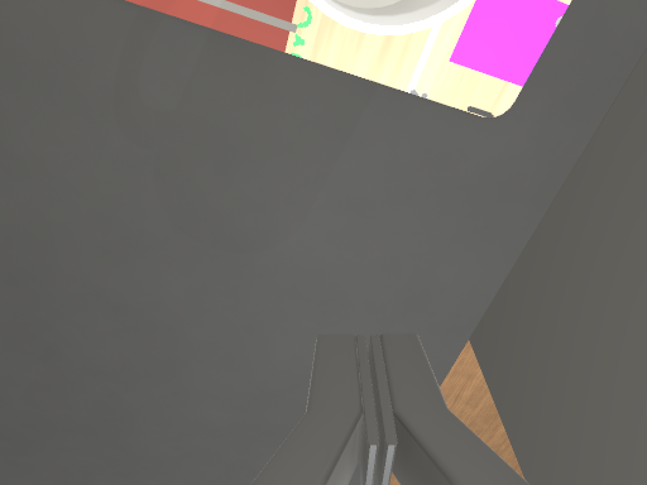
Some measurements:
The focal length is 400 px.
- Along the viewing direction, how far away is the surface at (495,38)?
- 20.8 centimetres
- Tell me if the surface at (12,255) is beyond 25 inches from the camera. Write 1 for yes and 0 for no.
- 0
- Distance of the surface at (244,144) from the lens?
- 24.2 centimetres
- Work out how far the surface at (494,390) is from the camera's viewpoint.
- 80.0 centimetres
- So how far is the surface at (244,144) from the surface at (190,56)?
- 5.5 centimetres
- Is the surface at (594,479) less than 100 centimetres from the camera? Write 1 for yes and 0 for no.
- 1
